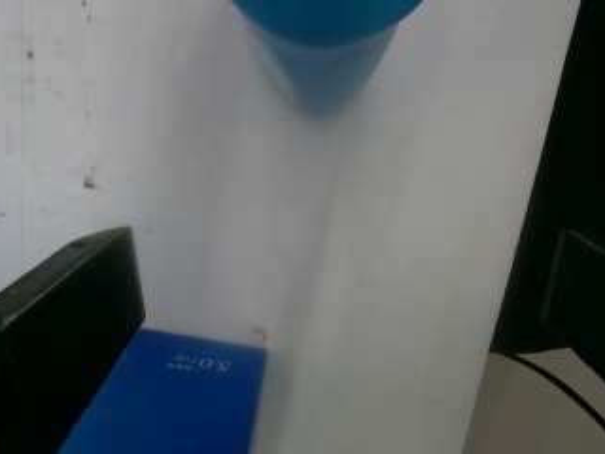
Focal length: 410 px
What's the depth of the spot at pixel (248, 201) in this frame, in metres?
Around 0.239 m

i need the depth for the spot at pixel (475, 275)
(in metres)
Around 0.247 m

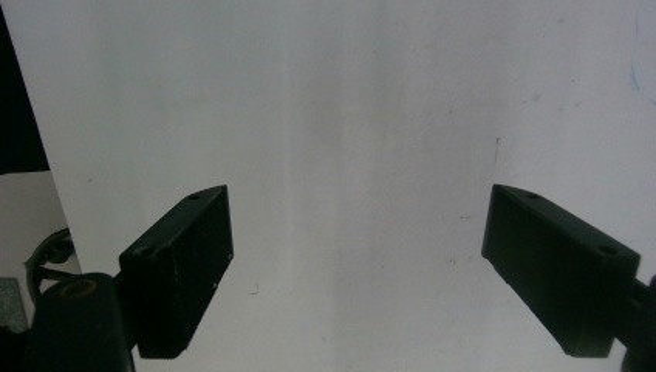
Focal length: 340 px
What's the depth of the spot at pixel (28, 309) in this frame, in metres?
Around 0.840 m

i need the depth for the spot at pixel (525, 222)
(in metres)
Around 0.085 m

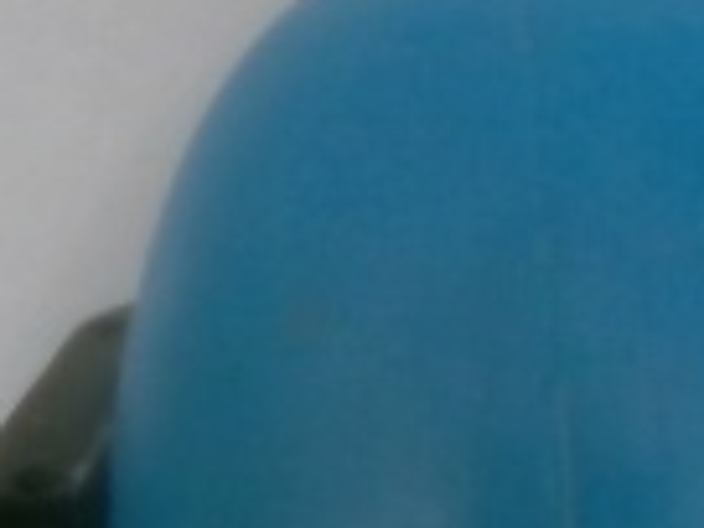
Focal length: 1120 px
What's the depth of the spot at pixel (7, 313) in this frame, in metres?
Around 0.256 m

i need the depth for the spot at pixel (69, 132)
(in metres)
Around 0.247 m

